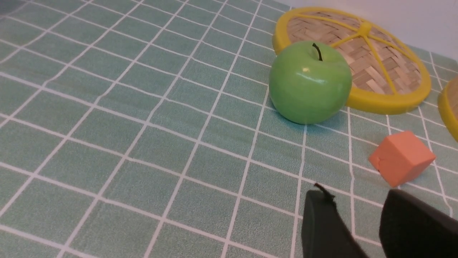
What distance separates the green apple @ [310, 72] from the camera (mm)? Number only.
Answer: 294
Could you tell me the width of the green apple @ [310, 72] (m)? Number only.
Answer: 0.077
